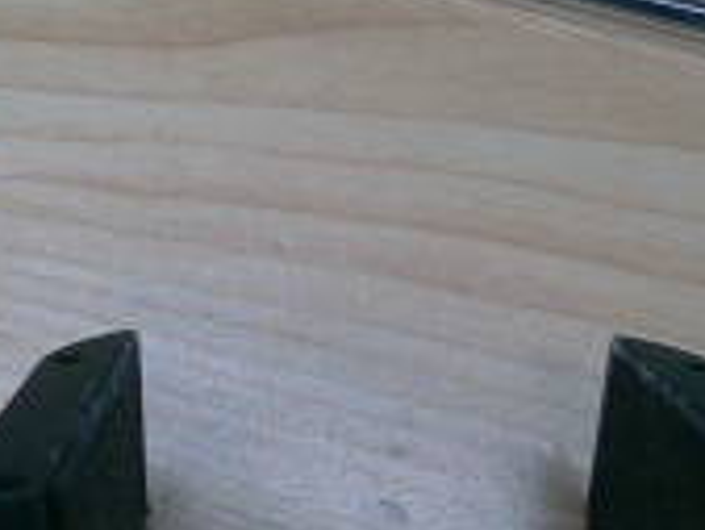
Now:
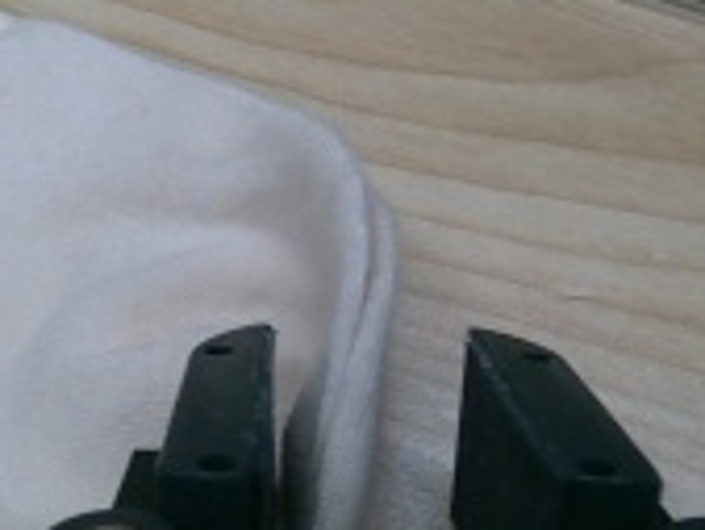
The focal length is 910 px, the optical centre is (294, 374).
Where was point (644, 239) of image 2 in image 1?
[86, 118]
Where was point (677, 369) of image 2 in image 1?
[95, 229]
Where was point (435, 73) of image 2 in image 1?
out of view
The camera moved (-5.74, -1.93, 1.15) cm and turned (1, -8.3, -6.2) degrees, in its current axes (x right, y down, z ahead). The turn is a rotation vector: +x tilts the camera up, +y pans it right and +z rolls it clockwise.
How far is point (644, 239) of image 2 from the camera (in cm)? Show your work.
Match in image 1: (86, 118)
Lens distortion: small
Without the rotation = (86, 118) rotated by (-1, 8.3, 6.2) degrees = (249, 127)
Disparity in x = 249 - 644 = -395 px
Pixels from centre = 249 - 294 = -45 px
Depth = (focal length * move right - pixels from centre * move ahead) / disparity = (910 * (-5.74) - (-45) * 1.15) / (-395) = (-5223.4 - (-51.75)) / (-395) = -5171.65 / (-395) = 13.1 cm
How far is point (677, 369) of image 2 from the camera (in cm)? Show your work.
Match in image 1: (95, 229)
Lens distortion: small
Without the rotation = (95, 229) rotated by (-1, 8.3, 6.2) degrees = (245, 235)
Disparity in x = 245 - 677 = -432 px
Pixels from centre = 245 - 294 = -49 px
Depth = (focal length * move right - pixels from centre * move ahead) / disparity = (910 * (-5.74) - (-49) * 1.15) / (-432) = (-5223.4 - (-56.35)) / (-432) = -5167.05 / (-432) = 12.0 cm
